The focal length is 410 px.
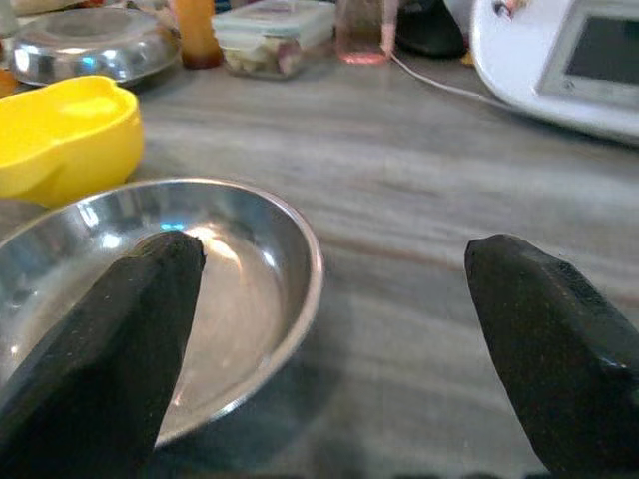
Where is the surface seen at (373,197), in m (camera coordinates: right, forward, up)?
(0.039, 0.278, 0.025)

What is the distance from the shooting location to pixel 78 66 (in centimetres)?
40.7

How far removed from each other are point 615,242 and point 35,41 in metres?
0.555

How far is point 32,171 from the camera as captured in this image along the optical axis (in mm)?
212

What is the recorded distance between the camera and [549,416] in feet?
0.225

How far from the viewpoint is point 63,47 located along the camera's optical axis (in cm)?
41.3

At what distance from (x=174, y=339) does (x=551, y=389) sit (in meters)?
0.070

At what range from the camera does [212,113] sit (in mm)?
401

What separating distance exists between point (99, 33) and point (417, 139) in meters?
0.360

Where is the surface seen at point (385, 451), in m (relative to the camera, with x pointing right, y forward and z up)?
(0.025, 0.148, -0.081)

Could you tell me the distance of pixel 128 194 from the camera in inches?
9.27

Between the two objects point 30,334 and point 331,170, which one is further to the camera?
point 331,170

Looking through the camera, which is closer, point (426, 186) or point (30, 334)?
point (30, 334)

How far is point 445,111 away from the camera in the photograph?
1.286ft

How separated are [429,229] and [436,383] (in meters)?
0.106

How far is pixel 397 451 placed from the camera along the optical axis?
14.7cm

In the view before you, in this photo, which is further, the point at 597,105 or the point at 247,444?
the point at 597,105

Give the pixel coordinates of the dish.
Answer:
(200, 289)
